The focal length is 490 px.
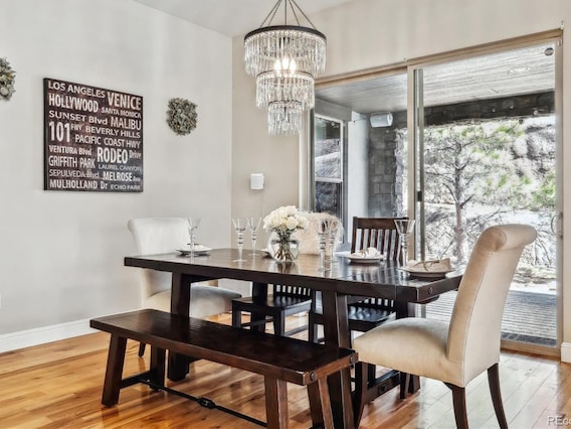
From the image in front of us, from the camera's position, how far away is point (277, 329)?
312 cm

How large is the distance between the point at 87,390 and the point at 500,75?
3.52 meters

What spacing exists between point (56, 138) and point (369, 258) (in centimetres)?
266

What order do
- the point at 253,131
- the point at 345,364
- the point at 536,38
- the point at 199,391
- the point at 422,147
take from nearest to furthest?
the point at 345,364 → the point at 199,391 → the point at 536,38 → the point at 422,147 → the point at 253,131

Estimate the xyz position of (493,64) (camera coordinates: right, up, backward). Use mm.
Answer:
(1562, 1123, -3707)

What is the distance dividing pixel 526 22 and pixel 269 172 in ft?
8.66

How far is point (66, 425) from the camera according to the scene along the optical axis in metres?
2.35

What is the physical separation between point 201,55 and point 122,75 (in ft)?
3.23

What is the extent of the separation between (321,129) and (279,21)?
1.15 meters

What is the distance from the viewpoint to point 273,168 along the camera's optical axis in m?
5.07

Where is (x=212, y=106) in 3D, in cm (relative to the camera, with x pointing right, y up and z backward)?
(-76, 113, -517)

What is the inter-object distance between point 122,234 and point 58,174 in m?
0.76

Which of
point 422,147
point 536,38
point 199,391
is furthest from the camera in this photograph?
point 422,147

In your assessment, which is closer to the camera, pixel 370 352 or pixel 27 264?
pixel 370 352

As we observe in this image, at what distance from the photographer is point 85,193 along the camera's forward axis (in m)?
4.08

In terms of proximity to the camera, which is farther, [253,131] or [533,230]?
[253,131]

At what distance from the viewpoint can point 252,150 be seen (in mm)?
5215

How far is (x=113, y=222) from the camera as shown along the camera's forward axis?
4277 millimetres

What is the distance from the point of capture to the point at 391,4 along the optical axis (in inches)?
162

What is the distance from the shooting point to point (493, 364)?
7.11 feet

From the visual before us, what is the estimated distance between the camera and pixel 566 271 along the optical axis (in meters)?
3.33

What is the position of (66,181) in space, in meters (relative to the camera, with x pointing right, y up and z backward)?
(-1.73, 0.26, -3.93)

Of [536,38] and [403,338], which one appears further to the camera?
[536,38]
